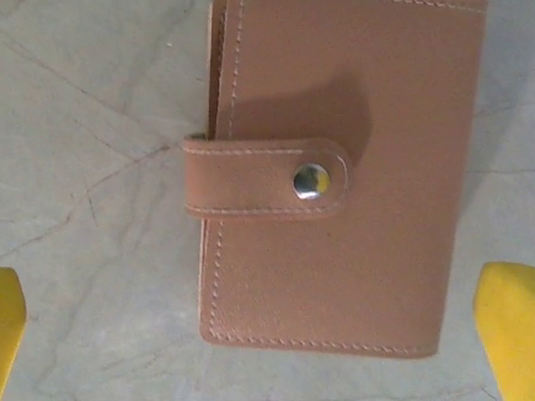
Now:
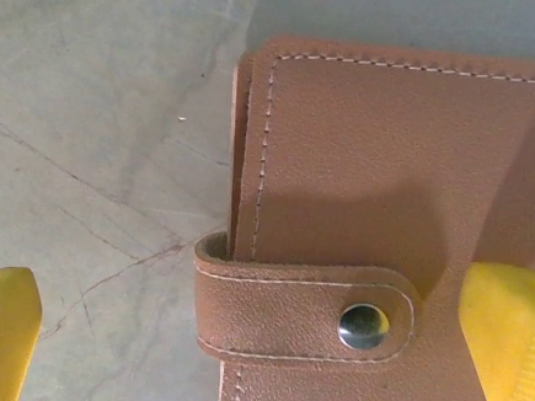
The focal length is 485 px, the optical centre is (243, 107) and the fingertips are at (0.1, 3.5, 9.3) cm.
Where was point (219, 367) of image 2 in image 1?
[204, 229]
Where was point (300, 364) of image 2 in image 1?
[265, 216]
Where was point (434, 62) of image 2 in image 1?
out of view
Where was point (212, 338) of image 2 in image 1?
[198, 202]
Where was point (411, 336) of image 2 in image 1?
[346, 189]
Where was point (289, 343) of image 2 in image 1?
[257, 200]
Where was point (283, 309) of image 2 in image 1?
[252, 173]
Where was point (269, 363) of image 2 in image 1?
[243, 217]
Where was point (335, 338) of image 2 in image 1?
[290, 193]
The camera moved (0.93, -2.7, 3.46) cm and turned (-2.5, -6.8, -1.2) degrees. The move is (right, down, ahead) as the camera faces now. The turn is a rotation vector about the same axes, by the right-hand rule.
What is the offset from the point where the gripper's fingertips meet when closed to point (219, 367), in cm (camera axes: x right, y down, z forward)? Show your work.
Same point in image 1: (204, 229)
Lens distortion: small
Without the rotation = (204, 229) rotated by (2.5, 6.8, 1.2) degrees = (259, 206)
Parallax in y = 206 - 367 = -161 px
Pixels from centre = 206 - 107 = 99 px
Depth = (focal length · move down - pixels from centre · move ahead) / parallax = (485 · (-2.7) - 99 · 3.46) / (-161) = (-1309.5 - 342.54) / (-161) = -1652.04 / (-161) = 10.3 cm
Right of the camera = (x - centre x) · depth / focal length = (219 - 243) · 10.3 / 485 = -0.5 cm
Down from the camera = (y - centre y) · depth / focal length = (367 - 107) · 10.3 / 485 = 5.5 cm
Offset = (right, down, depth) - fingertips = (-0.5, 5.5, 10.3) - (0.1, 3.5, 9.3) = (-0.6, 2.0, 1.0) cm
Between the fingers? no
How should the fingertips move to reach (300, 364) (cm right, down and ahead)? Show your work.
Same point in image 1: (265, 216)
Lens distortion: small
Without the rotation = (265, 216) rotated by (2.5, 6.8, 1.2) degrees = (321, 196)
Parallax in y = 196 - 364 = -168 px
Pixels from centre = 196 - 107 = 89 px
Depth = (focal length · move down - pixels from centre · move ahead) / parallax = (485 · (-2.7) - 89 · 3.46) / (-168) = (-1309.5 - 307.94) / (-168) = -1617.44 / (-168) = 9.6 cm
Right of the camera = (x - centre x) · depth / focal length = (300 - 243) · 9.6 / 485 = 1.1 cm
Down from the camera = (y - centre y) · depth / focal length = (364 - 107) · 9.6 / 485 = 5.1 cm
Offset = (right, down, depth) - fingertips = (1.1, 5.1, 9.6) - (0.1, 3.5, 9.3) = (1.0, 1.6, 0.3) cm
Between the fingers? maybe
